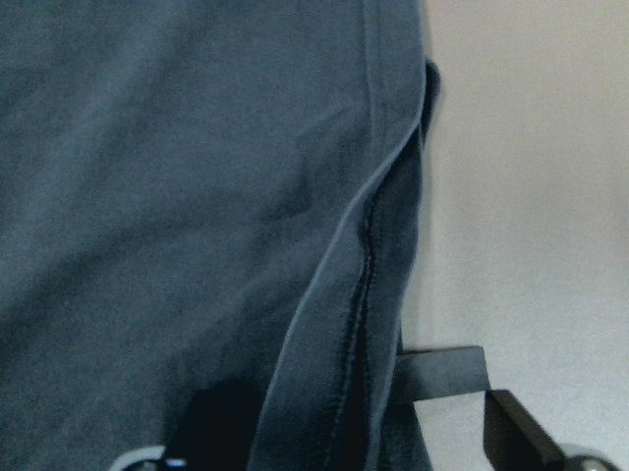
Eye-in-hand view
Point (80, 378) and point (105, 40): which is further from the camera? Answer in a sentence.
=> Depth comparison of point (80, 378) and point (105, 40): the farther is point (105, 40).
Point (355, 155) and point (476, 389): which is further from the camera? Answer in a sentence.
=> Depth comparison of point (355, 155) and point (476, 389): the farther is point (355, 155).
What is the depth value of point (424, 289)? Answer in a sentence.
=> Point (424, 289) lies at roughly 6.6in from the camera.
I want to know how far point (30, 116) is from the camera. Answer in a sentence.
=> The estimated depth of point (30, 116) from the camera is 6.5in.
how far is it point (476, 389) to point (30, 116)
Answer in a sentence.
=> Taking depth into account, point (476, 389) and point (30, 116) are 7.4in apart.
